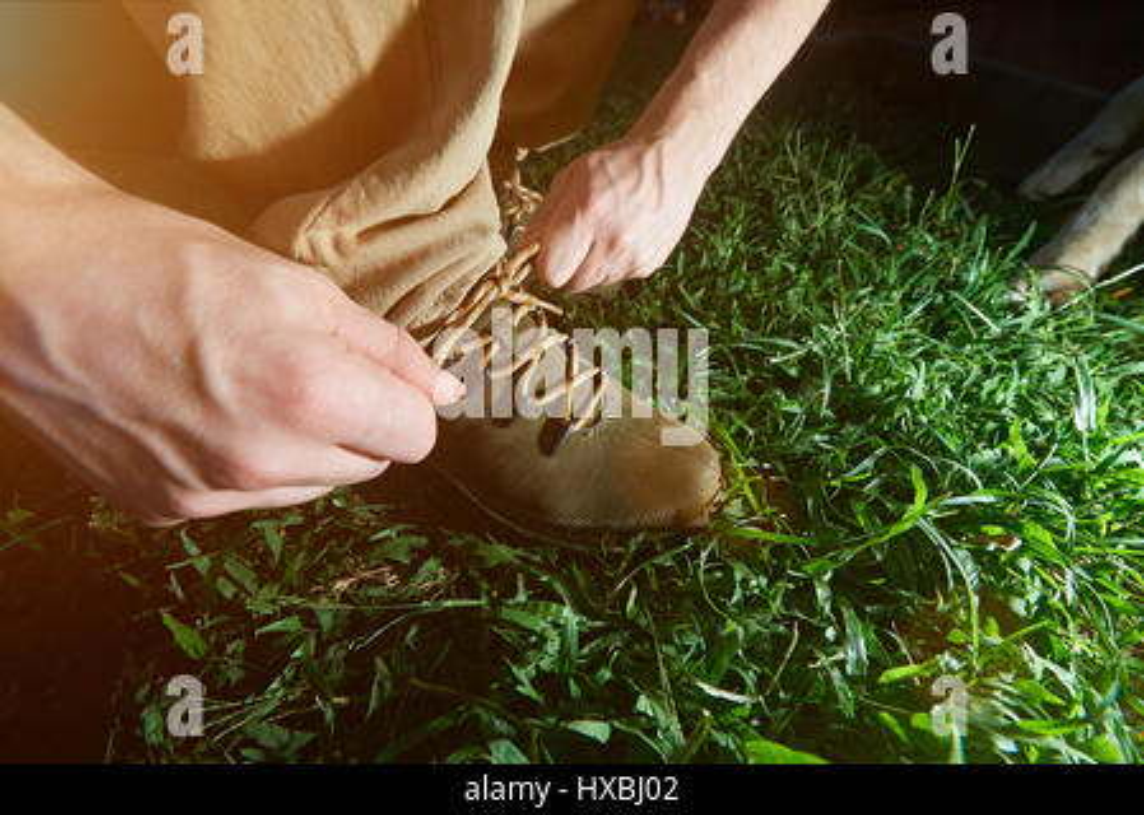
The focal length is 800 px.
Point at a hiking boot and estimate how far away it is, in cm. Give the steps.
Position in the image: (569, 436)
Endpoints: (459, 306), (653, 528)
Size in pixels = √((653 - 459)² + (528 - 306)²) = 295 px
True size ≈ 19.5 cm
Depth = focal length · true size / size in pixels = 800 · 19.5 / 295 = 52.9 cm
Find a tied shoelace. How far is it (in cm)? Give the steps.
Position in the image: (523, 306)
Endpoints: (505, 182), (561, 446)
Size in pixels = √((561 - 505)² + (446 - 182)²) = 270 px
True size ≈ 16.1 cm
Depth = focal length · true size / size in pixels = 800 · 16.1 / 270 = 47.7 cm
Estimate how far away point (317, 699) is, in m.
0.440
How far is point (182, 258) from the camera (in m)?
0.318
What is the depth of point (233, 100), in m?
0.408
